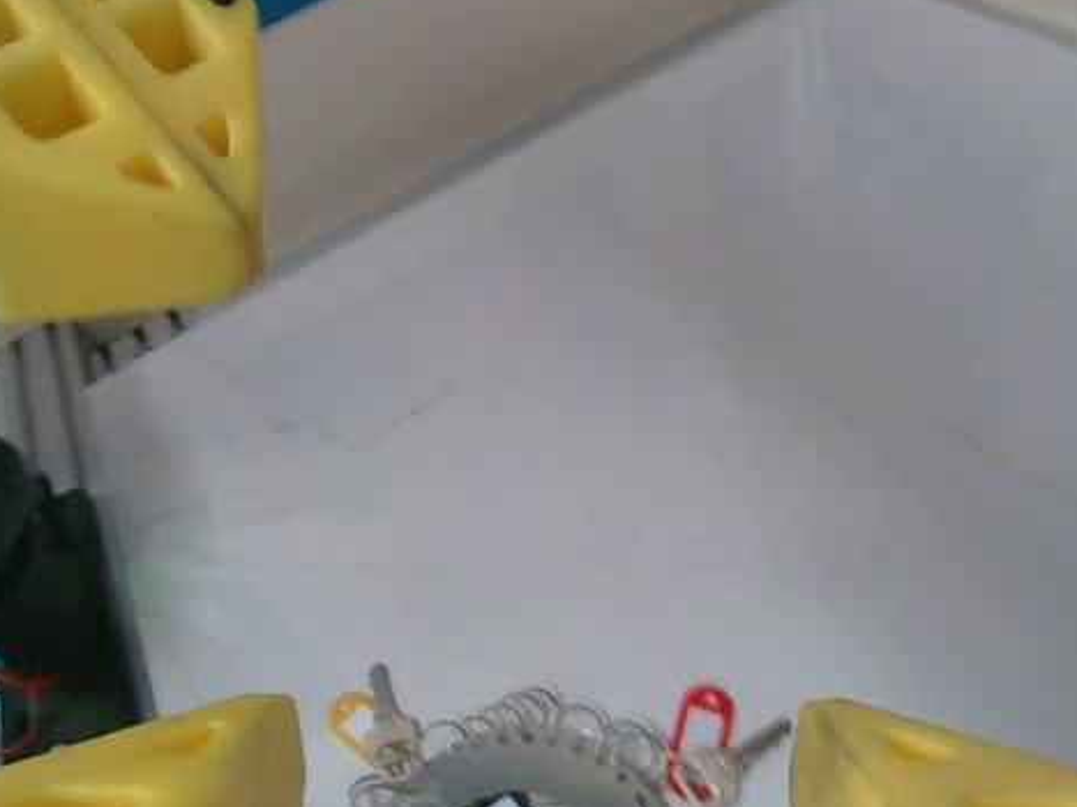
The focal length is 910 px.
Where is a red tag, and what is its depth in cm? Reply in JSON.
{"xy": [706, 713], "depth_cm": 38.7}
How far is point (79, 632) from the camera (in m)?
0.48
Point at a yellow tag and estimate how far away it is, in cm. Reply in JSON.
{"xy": [351, 713], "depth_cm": 43.1}
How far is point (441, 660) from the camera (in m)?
0.44
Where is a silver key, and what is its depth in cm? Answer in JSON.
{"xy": [393, 736], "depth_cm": 41.7}
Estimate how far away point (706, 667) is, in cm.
40.0
